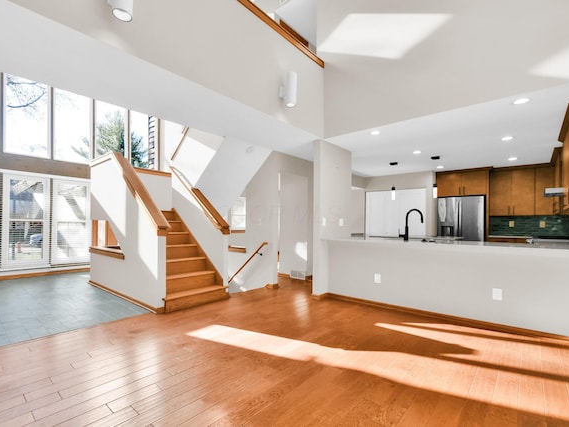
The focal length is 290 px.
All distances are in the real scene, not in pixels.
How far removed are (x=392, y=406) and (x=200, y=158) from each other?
429cm

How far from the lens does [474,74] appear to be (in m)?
3.17

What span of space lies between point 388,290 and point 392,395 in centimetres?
229

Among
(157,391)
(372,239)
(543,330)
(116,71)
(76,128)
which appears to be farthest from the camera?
(76,128)

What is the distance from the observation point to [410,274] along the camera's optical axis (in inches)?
159

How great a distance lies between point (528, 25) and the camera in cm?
289

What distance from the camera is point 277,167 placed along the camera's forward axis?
5568 millimetres

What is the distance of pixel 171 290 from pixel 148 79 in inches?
108

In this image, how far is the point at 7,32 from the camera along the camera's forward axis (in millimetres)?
1978

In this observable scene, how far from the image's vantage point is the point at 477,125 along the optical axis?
3822 mm

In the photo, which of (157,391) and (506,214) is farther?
(506,214)

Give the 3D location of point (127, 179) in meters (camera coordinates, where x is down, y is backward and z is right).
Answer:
(-0.50, -4.14, -2.30)

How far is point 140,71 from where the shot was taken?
252 centimetres

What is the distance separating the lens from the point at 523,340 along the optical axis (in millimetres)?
3093

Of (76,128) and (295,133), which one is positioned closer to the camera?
(295,133)

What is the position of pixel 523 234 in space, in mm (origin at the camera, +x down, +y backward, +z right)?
(438, -6158, 5000)

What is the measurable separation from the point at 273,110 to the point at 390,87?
1559mm

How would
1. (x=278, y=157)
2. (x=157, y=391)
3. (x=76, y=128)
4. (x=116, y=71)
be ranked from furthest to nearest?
(x=76, y=128), (x=278, y=157), (x=116, y=71), (x=157, y=391)

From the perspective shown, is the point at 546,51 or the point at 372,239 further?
the point at 372,239

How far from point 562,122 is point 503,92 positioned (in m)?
1.33

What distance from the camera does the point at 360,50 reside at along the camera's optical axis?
400 centimetres

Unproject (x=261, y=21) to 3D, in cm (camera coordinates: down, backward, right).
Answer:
(-229, -342, -28)

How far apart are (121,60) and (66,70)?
1.88ft
